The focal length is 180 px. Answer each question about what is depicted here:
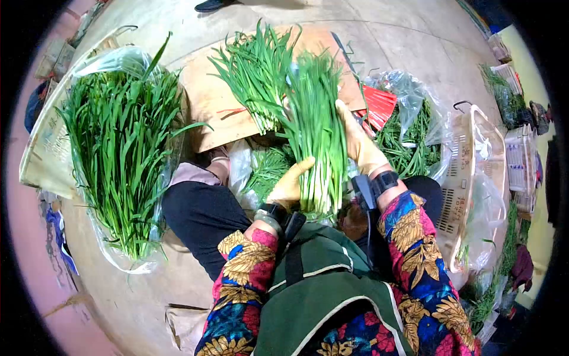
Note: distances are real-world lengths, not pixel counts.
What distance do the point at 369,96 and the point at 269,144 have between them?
42.7cm

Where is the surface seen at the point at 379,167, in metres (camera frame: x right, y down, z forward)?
(0.189, -0.030, 0.322)

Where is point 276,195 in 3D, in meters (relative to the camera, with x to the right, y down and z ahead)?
(-0.015, 0.028, 0.406)

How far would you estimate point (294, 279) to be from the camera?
0.945 ft

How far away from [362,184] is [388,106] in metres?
0.394

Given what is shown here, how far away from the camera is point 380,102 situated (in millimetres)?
519

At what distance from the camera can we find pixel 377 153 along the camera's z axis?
0.327 m

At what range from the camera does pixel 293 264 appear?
32.9cm

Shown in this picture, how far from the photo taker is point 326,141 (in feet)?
1.266

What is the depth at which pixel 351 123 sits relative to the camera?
13.96 inches

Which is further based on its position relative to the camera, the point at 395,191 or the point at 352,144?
the point at 352,144

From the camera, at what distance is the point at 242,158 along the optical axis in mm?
640

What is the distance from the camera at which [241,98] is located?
0.512 meters

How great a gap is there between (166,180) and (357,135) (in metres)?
0.428

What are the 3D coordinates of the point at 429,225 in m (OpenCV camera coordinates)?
(0.254, 0.075, 0.235)

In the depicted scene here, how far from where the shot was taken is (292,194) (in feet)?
1.343

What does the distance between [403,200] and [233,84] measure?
561 millimetres

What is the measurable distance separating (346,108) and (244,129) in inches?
12.15

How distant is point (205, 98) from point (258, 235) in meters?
0.484
